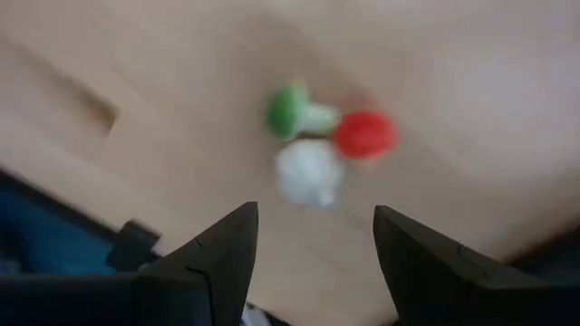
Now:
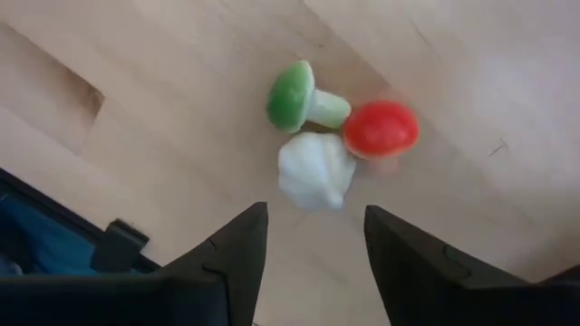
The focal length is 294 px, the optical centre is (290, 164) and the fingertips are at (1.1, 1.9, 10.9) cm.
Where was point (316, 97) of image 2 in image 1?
[309, 111]
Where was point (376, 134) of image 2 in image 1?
[362, 142]
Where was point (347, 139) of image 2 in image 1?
[337, 145]
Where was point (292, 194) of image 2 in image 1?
[290, 193]
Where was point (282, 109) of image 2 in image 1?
[280, 122]
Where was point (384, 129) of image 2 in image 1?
[368, 136]
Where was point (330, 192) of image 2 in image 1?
[324, 191]
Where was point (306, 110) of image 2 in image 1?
[301, 123]
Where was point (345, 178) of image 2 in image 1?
[337, 179]
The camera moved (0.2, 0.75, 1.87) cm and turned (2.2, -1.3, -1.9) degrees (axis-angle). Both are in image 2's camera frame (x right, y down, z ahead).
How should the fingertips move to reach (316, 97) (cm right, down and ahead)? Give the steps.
Same point in image 1: (309, 111)
Lens distortion: small
With the camera's turn undone = (309, 111) rotated by (-2.2, 1.3, 1.9) degrees = (317, 123)
Parallax in y = 123 - 97 = 26 px
Pixels from centre = 123 - 164 = -41 px
Depth = (focal length * move down - pixels from centre * move ahead) / parallax = (294 * 0.75 - (-41) * 1.87) / 26 = (220.5 - (-76.67)) / 26 = 297.17 / 26 = 11.4 cm
Right of the camera = (x - centre x) * depth / focal length = (316 - 290) * 11.4 / 294 = 1.0 cm
Down from the camera = (y - centre y) * depth / focal length = (97 - 164) * 11.4 / 294 = -2.6 cm
Offset = (right, down, depth) - fingertips = (1.0, -2.6, 11.4) - (1.1, 1.9, 10.9) = (-0.1, -4.5, 0.5) cm
Between the fingers? no
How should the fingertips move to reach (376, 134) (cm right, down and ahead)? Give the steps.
Same point in image 1: (362, 142)
Lens distortion: small
With the camera's turn undone = (362, 142) rotated by (-2.2, 1.3, 1.9) degrees = (369, 156)
Parallax in y = 156 - 134 = 22 px
Pixels from centre = 156 - 164 = -8 px
Depth = (focal length * move down - pixels from centre * move ahead) / parallax = (294 * 0.75 - (-8) * 1.87) / 22 = (220.5 - (-14.96)) / 22 = 235.46 / 22 = 10.7 cm
Right of the camera = (x - centre x) * depth / focal length = (376 - 290) * 10.7 / 294 = 3.1 cm
Down from the camera = (y - centre y) * depth / focal length = (134 - 164) * 10.7 / 294 = -1.1 cm
Offset = (right, down, depth) - fingertips = (3.1, -1.1, 10.7) - (1.1, 1.9, 10.9) = (2.0, -3.0, -0.2) cm
Between the fingers? no
